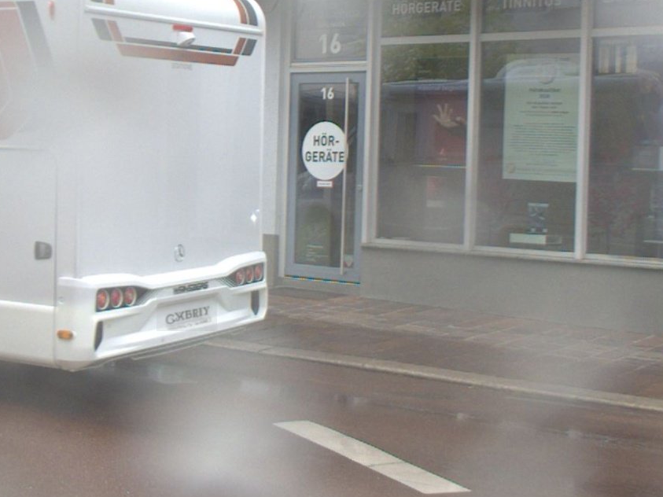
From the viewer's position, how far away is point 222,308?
815cm

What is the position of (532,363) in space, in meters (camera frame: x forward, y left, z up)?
(10.08, -1.54, -0.84)

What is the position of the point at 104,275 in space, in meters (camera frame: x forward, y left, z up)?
(7.31, 1.32, -0.15)

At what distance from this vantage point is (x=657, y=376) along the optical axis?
9.66 metres

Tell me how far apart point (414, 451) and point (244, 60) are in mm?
2803

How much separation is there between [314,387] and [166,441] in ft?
5.28

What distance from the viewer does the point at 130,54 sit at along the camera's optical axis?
284 inches

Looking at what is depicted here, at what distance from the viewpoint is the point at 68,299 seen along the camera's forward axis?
7404mm

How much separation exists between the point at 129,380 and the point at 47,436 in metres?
0.61

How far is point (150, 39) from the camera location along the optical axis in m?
7.37

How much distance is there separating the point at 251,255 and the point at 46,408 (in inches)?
76.0

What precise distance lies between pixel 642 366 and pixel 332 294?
4220 millimetres

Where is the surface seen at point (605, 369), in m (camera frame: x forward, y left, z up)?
(9.92, -2.06, -0.87)

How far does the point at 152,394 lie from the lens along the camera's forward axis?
8091mm

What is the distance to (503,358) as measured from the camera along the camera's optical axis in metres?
10.2

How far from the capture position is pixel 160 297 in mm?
7237

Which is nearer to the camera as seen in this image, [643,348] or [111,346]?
[111,346]

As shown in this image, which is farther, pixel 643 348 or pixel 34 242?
pixel 643 348

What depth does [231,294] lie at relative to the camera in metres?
8.19

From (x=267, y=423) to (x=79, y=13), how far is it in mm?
3089
